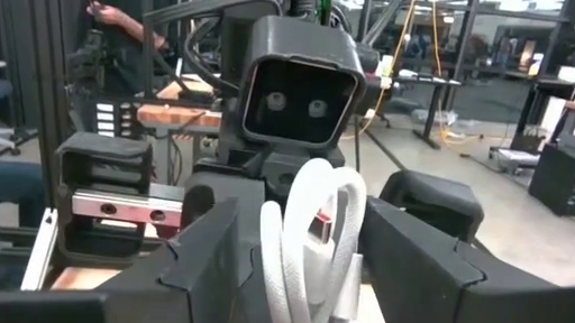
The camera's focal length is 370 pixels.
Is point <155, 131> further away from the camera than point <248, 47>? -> yes
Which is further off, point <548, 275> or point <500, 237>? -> Seen from the camera, of point <548, 275> and point <500, 237> the further one is point <500, 237>.
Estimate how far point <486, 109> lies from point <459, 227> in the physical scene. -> A straight line from point <459, 227> to point <486, 109> would be 5.62 meters long.
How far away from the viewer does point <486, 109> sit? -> The depth at point <486, 109> is 5.07 meters.
